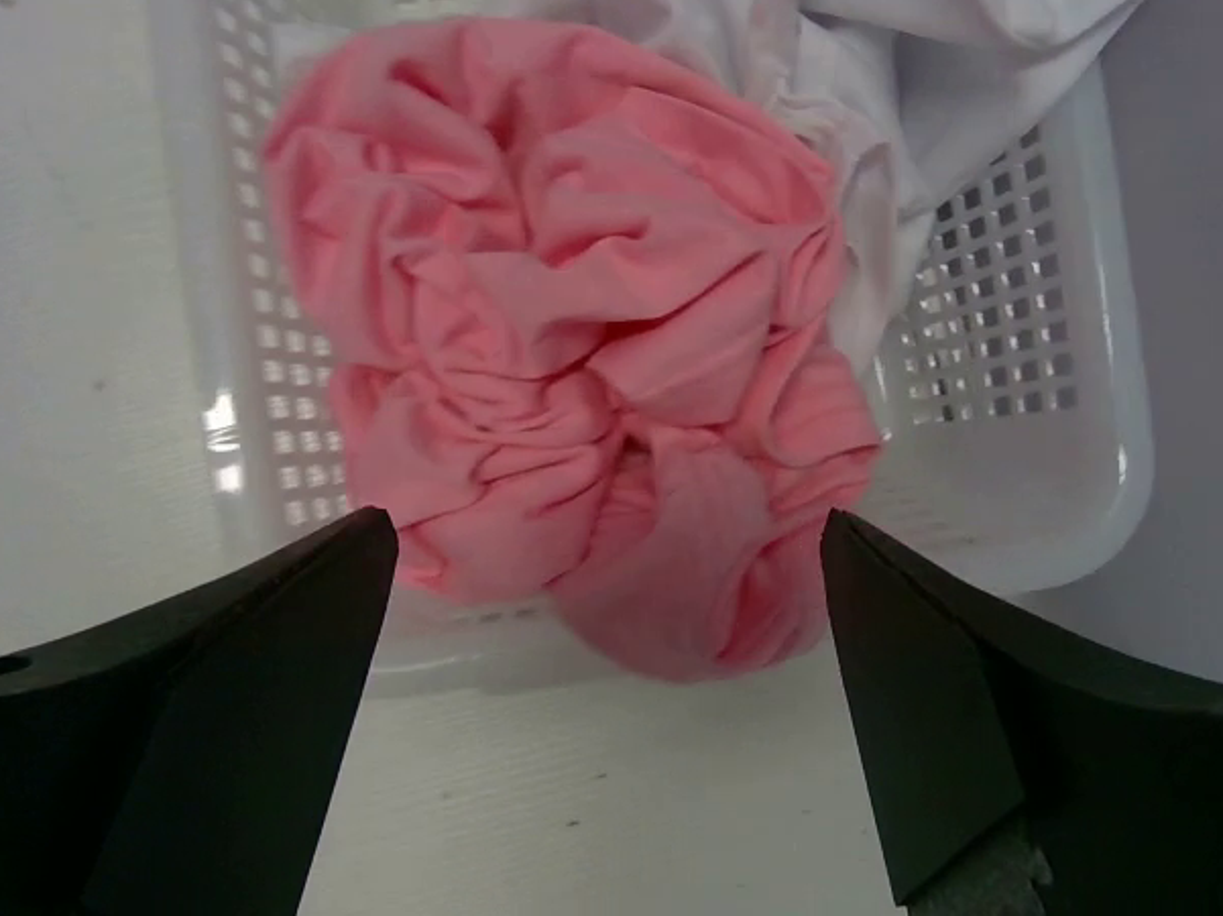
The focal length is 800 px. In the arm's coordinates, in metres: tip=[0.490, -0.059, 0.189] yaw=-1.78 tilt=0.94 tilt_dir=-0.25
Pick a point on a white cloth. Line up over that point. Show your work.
White cloth: pixel (908, 55)
Where the gripper would land: (602, 512)
Gap right in the picture ≈ 0.113 m
Gap up in the picture ≈ 0.168 m
Picture right, in the arm's axes = (cos(yaw), sin(yaw)) = (cos(-1.78), sin(-1.78)) = (-0.208, -0.978)
Picture up, in the arm's axes = (-sin(yaw), cos(yaw)) = (0.978, -0.208)
Move = gap right * picture right + gap up * picture up = 0.113 * (-0.208, -0.978) + 0.168 * (0.978, -0.208) = (0.141, -0.145) m
Target = tip + move = (0.490, -0.059) + (0.141, -0.145) = (0.631, -0.204) m
Length of the move = sqrt(0.141^2 + (-0.145)^2) = 0.202 m
Lined up already (within 0.02 m)? 0.202 >= 0.02, so no
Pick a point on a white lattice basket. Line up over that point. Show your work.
White lattice basket: pixel (1008, 391)
Where the gripper would land: (602, 512)
Gap right in the picture ≈ 0.140 m
Gap up in the picture ≈ 0.041 m
Picture right, in the arm's axes = (cos(yaw), sin(yaw)) = (cos(-1.78), sin(-1.78)) = (-0.208, -0.978)
Picture up, in the arm's axes = (-sin(yaw), cos(yaw)) = (0.978, -0.208)
Move = gap right * picture right + gap up * picture up = 0.140 * (-0.208, -0.978) + 0.041 * (0.978, -0.208) = (0.011, -0.145) m
Target = tip + move = (0.490, -0.059) + (0.011, -0.145) = (0.501, -0.204) m
Length of the move = sqrt(0.011^2 + (-0.145)^2) = 0.145 m
Lined up already (within 0.02 m)? 0.145 >= 0.02, so no
